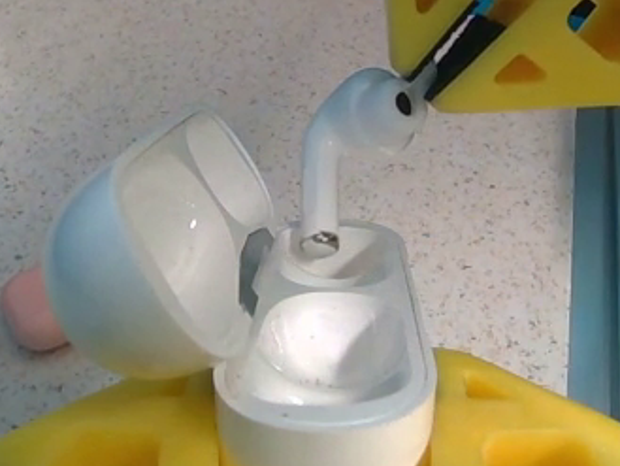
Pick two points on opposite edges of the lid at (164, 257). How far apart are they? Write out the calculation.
Actual span ≈ 2.0 cm
Opposite edges: (114, 163), (220, 360)
Span in pixels = √((220 − 114)² + (360 − 163)²) = 224 px
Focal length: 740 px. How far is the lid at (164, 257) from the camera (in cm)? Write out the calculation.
Distance from the camera = focal length × actual span / span in pixels = 740 × 2.0 / 224 = 6.6 cm
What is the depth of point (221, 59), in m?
0.563
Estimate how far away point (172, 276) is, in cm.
6.5
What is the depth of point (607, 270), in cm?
43.3
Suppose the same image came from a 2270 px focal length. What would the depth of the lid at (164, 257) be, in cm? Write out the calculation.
Distance from the camera = focal length × actual span / span in pixels = 2270 × 2.0 / 224 = 20.3 cm
